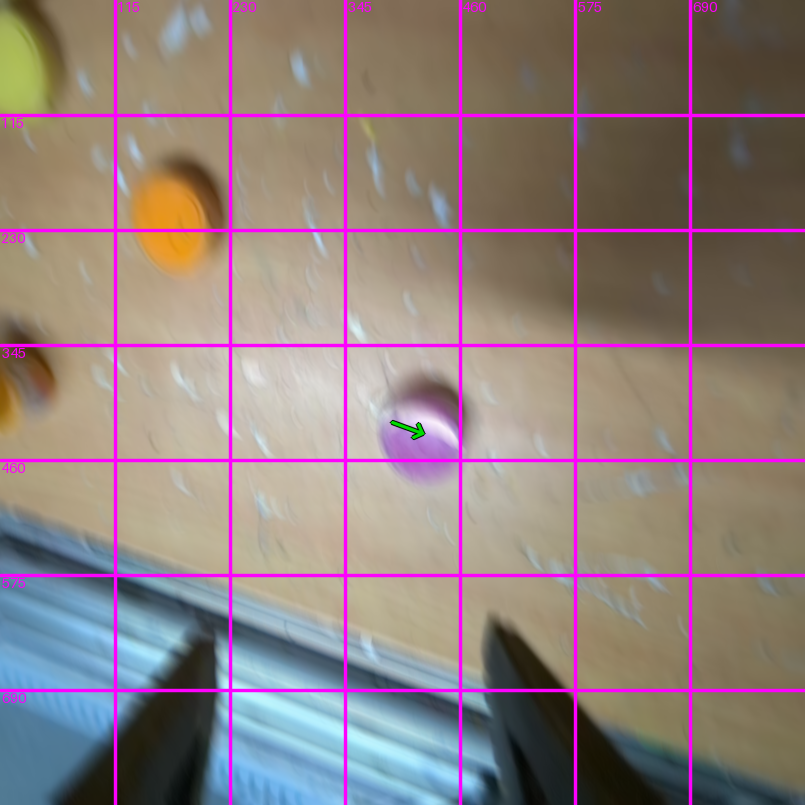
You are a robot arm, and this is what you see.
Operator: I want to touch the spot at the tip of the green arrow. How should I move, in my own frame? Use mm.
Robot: The move that takes the tool tip to the spot at the tip of the green arrow, in its own frame, is 30 millimeters to the right, 1 millimeter up and 84 millimeters forward.
